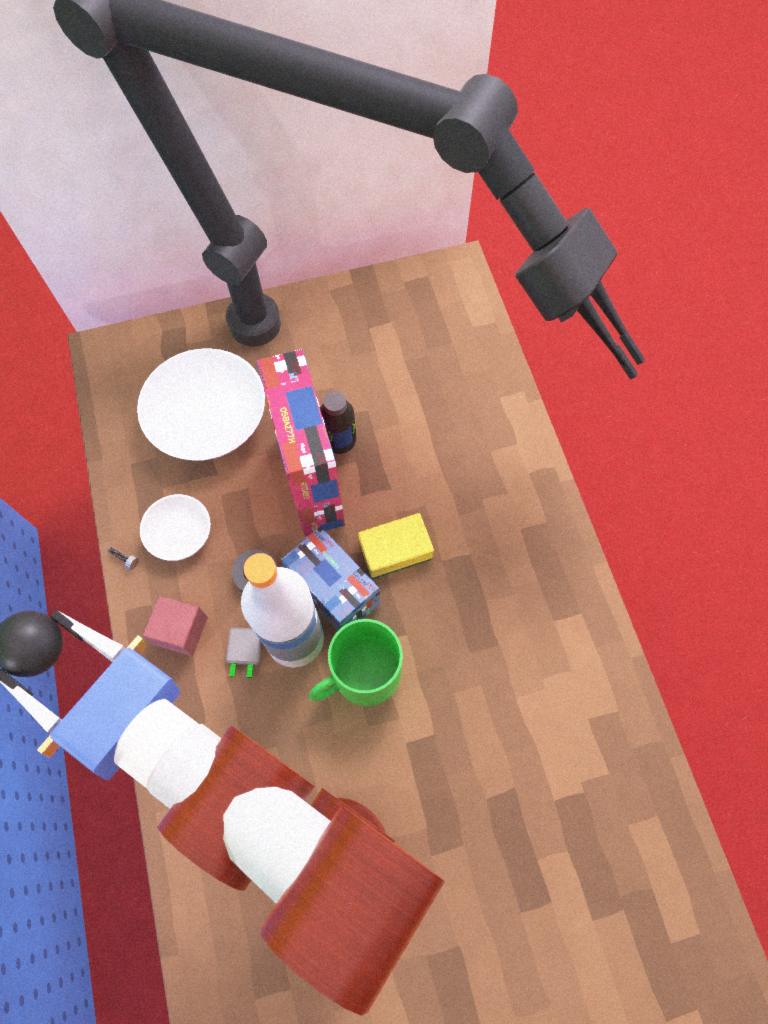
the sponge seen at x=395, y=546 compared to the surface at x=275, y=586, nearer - the surface at x=275, y=586
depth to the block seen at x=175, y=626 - 986 mm
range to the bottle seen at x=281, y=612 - 825 mm
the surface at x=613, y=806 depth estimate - 955 mm
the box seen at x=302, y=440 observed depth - 911 mm
